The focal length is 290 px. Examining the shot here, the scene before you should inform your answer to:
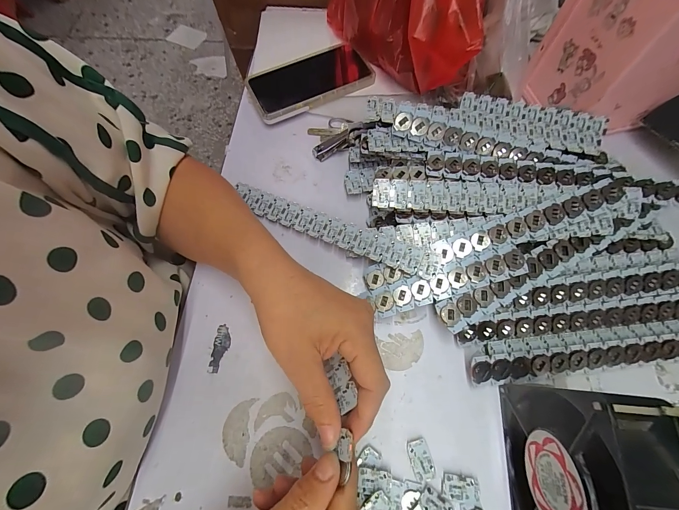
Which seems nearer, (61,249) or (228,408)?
(61,249)

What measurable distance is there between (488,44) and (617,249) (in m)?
0.257

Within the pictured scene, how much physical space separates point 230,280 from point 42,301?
0.158m

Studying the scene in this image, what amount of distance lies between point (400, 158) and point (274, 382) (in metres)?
0.267

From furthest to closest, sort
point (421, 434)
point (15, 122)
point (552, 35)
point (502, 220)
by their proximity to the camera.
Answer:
point (552, 35)
point (502, 220)
point (421, 434)
point (15, 122)

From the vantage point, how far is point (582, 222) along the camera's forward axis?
272 mm

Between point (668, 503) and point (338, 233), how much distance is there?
277 millimetres

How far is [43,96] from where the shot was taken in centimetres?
17.4

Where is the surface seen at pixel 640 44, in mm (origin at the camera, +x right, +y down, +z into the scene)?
(273, -190, 262)

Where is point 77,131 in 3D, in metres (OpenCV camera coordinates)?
(-0.174, -0.082, 0.192)

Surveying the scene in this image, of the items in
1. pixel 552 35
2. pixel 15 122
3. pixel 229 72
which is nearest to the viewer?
pixel 15 122

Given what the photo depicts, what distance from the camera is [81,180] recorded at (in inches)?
7.96

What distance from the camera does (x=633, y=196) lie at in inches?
10.71

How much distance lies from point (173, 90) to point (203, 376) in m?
1.726

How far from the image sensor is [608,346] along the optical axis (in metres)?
0.267

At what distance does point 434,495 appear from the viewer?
23.9 centimetres

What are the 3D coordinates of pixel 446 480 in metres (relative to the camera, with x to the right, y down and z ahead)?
(0.090, 0.190, 0.244)

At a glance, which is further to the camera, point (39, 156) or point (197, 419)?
point (197, 419)

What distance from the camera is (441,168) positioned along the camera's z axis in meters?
0.300

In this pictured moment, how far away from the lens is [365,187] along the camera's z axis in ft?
1.100

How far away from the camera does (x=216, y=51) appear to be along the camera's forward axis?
1625mm

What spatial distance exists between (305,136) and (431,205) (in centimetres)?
19.7

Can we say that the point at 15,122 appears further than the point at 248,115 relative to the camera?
No
